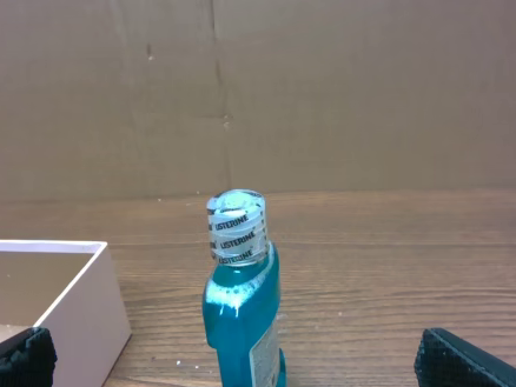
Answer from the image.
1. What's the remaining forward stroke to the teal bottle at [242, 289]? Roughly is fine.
0.09m more.
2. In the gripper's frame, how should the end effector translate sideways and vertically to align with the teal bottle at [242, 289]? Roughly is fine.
Move 0.01m to the right and 0.05m down.
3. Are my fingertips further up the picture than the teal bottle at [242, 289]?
No.
